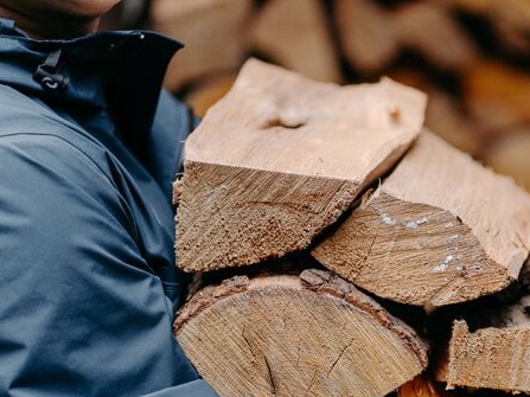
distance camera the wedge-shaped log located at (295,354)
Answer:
45.7 inches.
